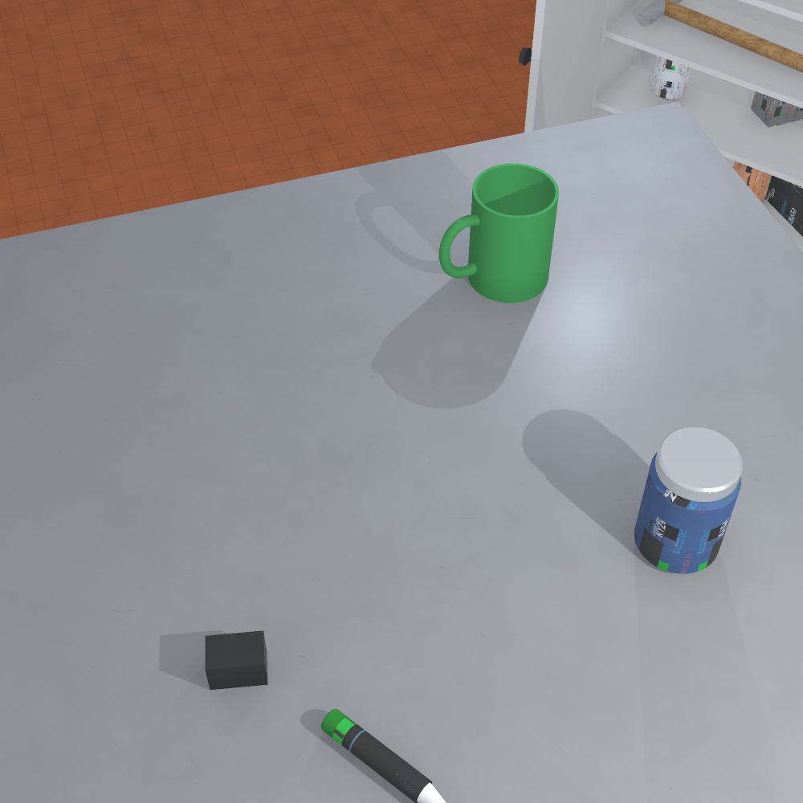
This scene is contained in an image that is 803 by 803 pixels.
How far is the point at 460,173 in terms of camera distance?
1.250 meters

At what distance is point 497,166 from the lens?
43.08 inches

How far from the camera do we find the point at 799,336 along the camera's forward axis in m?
1.095

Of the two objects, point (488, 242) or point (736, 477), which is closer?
point (736, 477)

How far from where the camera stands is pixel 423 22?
8.437ft

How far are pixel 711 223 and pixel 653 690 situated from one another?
1.713 feet

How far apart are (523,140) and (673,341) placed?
317 mm

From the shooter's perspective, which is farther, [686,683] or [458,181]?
[458,181]

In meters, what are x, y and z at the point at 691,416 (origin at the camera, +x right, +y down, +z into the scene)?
(0.246, 0.013, 1.032)

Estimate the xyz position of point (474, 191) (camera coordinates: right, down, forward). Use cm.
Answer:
(6.5, -18.5, 107.1)

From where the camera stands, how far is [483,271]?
1107 millimetres

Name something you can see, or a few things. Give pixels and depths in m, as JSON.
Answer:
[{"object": "mug", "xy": [506, 240], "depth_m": 1.067}]

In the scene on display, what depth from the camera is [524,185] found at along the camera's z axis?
111.0 centimetres

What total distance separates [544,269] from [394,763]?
0.490 m

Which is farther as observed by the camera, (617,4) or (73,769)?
(617,4)

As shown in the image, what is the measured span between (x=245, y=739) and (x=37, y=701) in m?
0.151

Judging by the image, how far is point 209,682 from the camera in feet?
2.802

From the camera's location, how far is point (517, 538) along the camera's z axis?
3.112 ft
